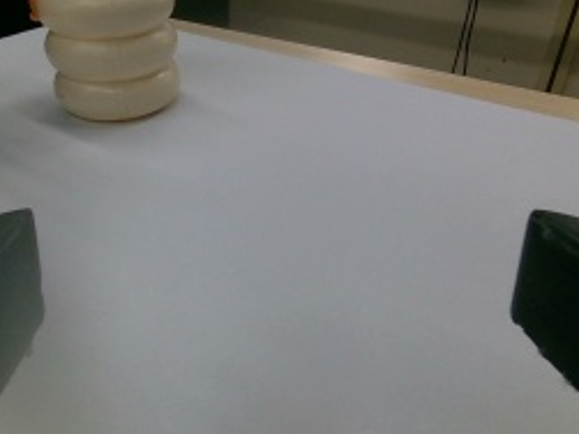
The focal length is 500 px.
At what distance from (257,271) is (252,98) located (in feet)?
0.700

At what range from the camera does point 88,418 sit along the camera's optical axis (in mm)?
178

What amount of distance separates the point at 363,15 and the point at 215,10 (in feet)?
1.460

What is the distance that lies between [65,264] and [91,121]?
169 mm

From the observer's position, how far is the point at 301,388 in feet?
0.635

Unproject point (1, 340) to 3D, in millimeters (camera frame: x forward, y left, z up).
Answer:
(73, 44, -19)

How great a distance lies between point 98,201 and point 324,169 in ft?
0.467

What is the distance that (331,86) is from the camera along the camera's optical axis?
438 mm

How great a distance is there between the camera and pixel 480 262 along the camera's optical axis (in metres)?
0.258

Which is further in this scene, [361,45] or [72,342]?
[361,45]

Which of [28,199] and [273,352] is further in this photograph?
[28,199]

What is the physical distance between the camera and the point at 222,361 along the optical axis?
20.2 cm

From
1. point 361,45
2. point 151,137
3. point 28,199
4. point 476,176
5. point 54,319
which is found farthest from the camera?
point 361,45

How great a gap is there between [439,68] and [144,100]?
1295 millimetres

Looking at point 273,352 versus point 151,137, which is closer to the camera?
point 273,352

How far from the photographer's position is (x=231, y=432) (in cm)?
17.8

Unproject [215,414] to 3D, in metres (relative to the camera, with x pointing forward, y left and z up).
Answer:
(0.183, 0.027, -0.072)

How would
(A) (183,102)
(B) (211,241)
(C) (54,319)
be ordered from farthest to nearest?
(A) (183,102), (B) (211,241), (C) (54,319)

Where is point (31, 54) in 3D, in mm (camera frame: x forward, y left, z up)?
(508, 281, 177)

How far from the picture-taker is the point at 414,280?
9.67 inches

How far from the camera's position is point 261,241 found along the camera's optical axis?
0.867ft

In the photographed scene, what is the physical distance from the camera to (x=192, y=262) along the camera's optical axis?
0.249m

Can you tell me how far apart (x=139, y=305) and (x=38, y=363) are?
0.157 ft
